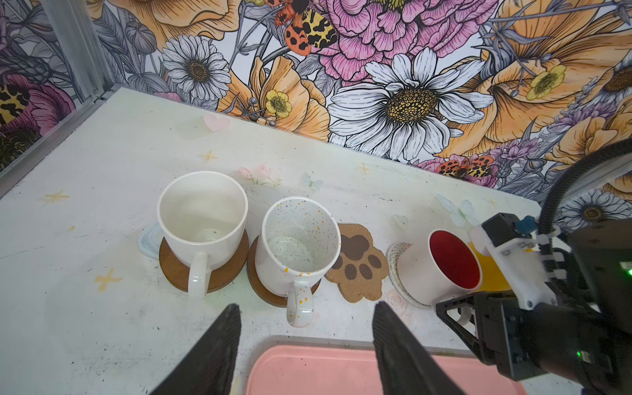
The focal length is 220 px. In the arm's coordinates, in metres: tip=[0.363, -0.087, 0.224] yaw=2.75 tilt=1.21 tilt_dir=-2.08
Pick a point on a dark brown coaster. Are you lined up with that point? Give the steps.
Dark brown coaster: pixel (225, 272)
Where the gripper would land if lowered vertically: (252, 368)
Gap right in the image ≈ -0.047 m
Gap up in the image ≈ 0.093 m
Image right, in the arm's axes = (cos(yaw), sin(yaw)) = (cos(2.75), sin(2.75)) = (-0.924, 0.382)
Image up, in the arm's axes = (-sin(yaw), cos(yaw)) = (-0.382, -0.924)
Move = gap right * image right + gap up * image up = -0.047 * (-0.924, 0.382) + 0.093 * (-0.382, -0.924) = (0.008, -0.104) m
Goal = tip + move = (0.363, -0.087) + (0.008, -0.104) = (0.371, -0.191) m
Distance to move = sqrt(0.008^2 + (-0.104)^2) = 0.104 m
Lined up (within 0.02 m)? 0.104 >= 0.02, so no
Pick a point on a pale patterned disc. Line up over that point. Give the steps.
Pale patterned disc: pixel (395, 256)
Where the gripper would land if lowered vertically: (252, 368)
Gap right in the image ≈ 0.224 m
Gap up in the image ≈ 0.150 m
Image right, in the arm's axes = (cos(yaw), sin(yaw)) = (cos(2.75), sin(2.75)) = (-0.924, 0.382)
Image up, in the arm's axes = (-sin(yaw), cos(yaw)) = (-0.382, -0.924)
Move = gap right * image right + gap up * image up = 0.224 * (-0.924, 0.382) + 0.150 * (-0.382, -0.924) = (-0.264, -0.053) m
Goal = tip + move = (0.363, -0.087) + (-0.264, -0.053) = (0.099, -0.140) m
Distance to move = sqrt((-0.264)^2 + (-0.053)^2) = 0.269 m
Lined up before moving (within 0.02 m)? 0.269 >= 0.02, so no
